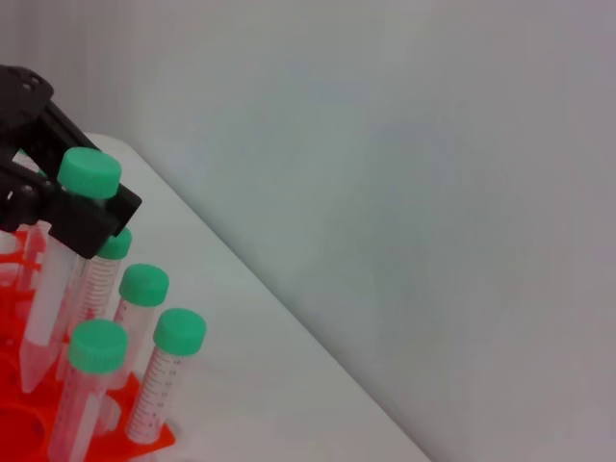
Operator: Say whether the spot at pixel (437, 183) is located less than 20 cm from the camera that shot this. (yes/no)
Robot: no
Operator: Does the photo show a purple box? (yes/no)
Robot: no
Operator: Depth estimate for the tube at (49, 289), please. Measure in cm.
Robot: 24.9
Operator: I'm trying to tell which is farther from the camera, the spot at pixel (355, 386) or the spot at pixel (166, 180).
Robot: spot at pixel (166, 180)
